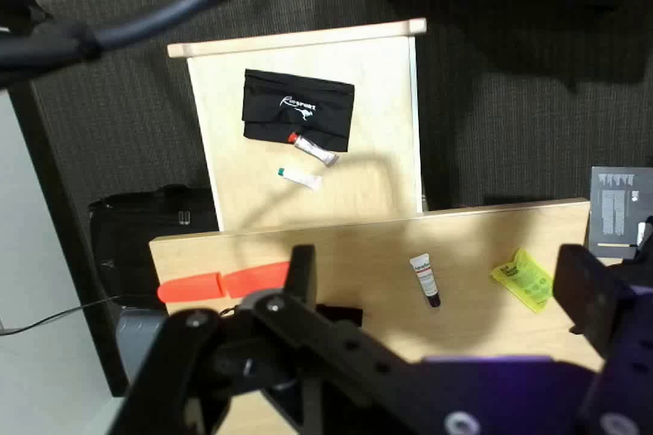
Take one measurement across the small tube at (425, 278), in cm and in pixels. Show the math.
Physical size ≈ 8.2 cm
Edges: (418, 256), (435, 306)
Apparent size = √((435 − 418)² + (306 − 256)²) = 53 px
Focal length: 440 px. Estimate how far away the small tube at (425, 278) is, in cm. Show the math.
Distance from the camera = focal length × physical size / apparent size = 440 × 8.2 / 53 = 68.1 cm
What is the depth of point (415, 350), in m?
0.710
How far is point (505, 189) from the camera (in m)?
1.398
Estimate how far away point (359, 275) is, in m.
0.681
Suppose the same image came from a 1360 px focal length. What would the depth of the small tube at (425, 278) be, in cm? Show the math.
Distance from the camera = focal length × physical size / apparent size = 1360 × 8.2 / 53 = 210.4 cm
